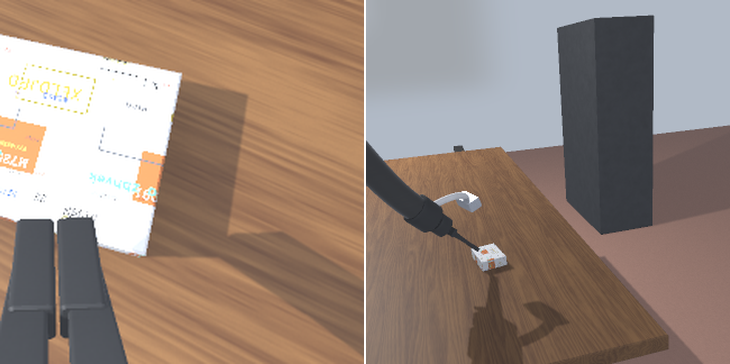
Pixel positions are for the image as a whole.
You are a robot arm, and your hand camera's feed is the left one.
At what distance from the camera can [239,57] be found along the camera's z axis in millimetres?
169

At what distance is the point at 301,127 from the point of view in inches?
6.62

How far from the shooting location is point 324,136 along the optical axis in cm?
16.9

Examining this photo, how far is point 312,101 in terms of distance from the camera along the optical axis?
171mm

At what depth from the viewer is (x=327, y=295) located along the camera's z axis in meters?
0.159

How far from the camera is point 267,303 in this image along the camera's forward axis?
6.09 inches

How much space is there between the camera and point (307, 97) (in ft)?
0.561

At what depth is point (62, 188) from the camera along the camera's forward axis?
12.5cm
